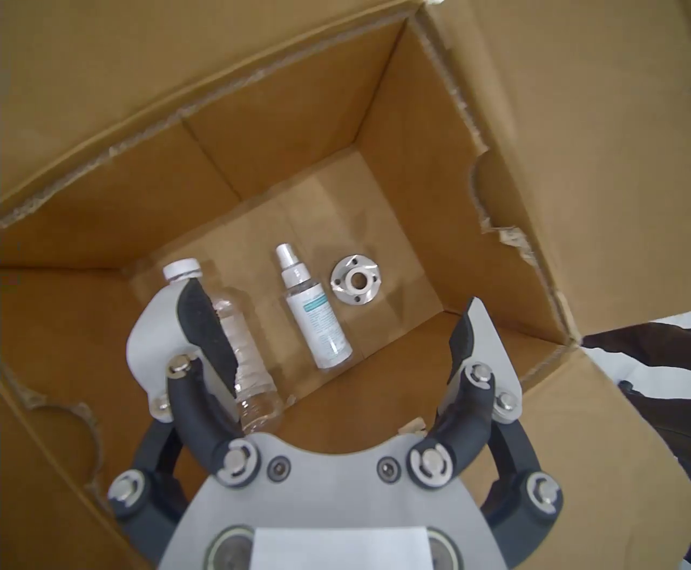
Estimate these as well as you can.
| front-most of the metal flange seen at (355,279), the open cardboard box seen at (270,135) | The open cardboard box |
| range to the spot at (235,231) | 278 mm |
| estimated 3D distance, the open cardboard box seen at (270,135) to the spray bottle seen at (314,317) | 157 mm |
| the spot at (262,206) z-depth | 279 mm |
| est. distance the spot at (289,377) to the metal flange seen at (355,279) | 132 mm |
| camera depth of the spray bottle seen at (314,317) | 250 mm |
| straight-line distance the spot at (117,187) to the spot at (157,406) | 137 mm |
